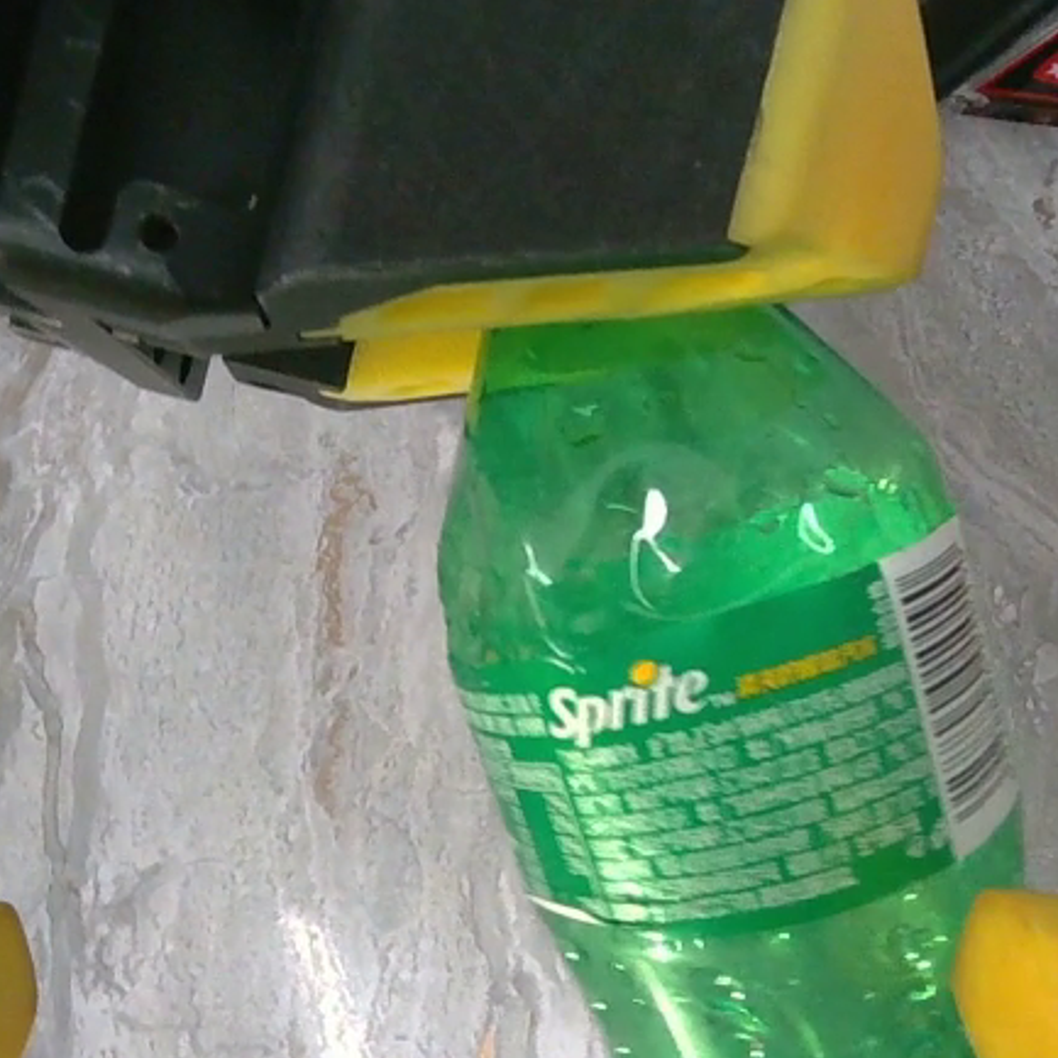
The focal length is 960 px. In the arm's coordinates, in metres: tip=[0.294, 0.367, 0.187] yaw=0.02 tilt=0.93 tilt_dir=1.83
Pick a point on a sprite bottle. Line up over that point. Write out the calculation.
Sprite bottle: pixel (731, 704)
Spot straight below the gripper: (706, 1003)
Error right in the picture ≈ 0.025 m
Error up in the picture ≈ 0.019 m
Picture right, in the arm's axes = (cos(yaw), sin(yaw)) = (cos(0.02), sin(0.02)) = (1.000, 0.020)
Picture up, in the arm's axes = (-sin(yaw), cos(yaw)) = (-0.020, 1.000)
Move = error right * picture right + error up * picture up = 0.025 * (1.000, 0.020) + 0.019 * (-0.020, 1.000) = (0.025, 0.019) m
Goal = tip + move = (0.294, 0.367) + (0.025, 0.019) = (0.319, 0.386) m
Length of the move = sqrt(0.025^2 + 0.019^2) = 0.031 m
Lined up to begin with (within 0.02 m)? 0.031 >= 0.02, so no
